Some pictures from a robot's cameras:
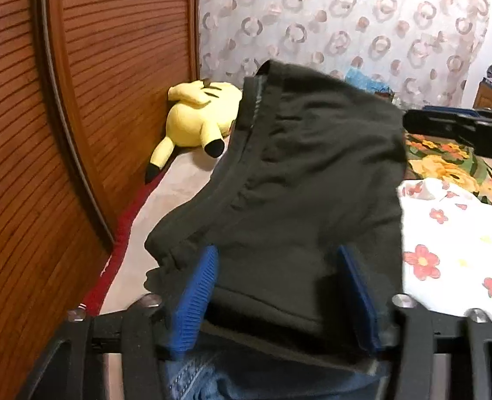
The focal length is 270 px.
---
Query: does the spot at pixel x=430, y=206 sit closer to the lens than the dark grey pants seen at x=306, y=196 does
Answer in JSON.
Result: {"answer": false}
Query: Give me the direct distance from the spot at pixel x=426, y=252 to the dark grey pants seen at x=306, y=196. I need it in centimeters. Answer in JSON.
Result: {"answer_cm": 23.3}
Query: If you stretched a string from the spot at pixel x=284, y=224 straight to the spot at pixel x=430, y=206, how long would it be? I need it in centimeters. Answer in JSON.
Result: {"answer_cm": 31.2}
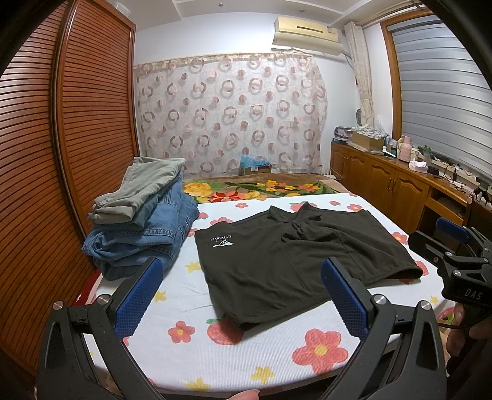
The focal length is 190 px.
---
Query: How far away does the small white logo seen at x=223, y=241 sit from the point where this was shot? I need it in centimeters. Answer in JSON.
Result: {"answer_cm": 36.8}
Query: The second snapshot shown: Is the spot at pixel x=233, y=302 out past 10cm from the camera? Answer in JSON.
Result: {"answer": true}
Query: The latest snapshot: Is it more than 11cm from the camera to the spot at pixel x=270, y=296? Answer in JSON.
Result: {"answer": true}
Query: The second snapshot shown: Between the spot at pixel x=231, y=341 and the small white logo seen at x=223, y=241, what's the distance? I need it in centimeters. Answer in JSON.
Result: {"answer_cm": 20.4}
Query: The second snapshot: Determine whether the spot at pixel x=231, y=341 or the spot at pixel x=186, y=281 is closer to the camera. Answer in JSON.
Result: {"answer": "spot at pixel x=231, y=341"}
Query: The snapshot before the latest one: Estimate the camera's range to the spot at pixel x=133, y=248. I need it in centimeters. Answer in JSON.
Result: {"answer_cm": 52.6}
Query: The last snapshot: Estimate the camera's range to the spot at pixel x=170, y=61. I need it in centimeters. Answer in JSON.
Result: {"answer_cm": 160.4}
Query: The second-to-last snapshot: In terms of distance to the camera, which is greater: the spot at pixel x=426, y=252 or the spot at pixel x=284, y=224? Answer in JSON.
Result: {"answer": "spot at pixel x=426, y=252"}
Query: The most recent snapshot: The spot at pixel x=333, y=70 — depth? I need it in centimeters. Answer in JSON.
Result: {"answer_cm": 170.0}
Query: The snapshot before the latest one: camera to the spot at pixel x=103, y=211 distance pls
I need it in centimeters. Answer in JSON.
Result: {"answer_cm": 59.3}
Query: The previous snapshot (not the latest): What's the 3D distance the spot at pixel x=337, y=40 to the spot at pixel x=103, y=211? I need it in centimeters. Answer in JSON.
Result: {"answer_cm": 177.7}
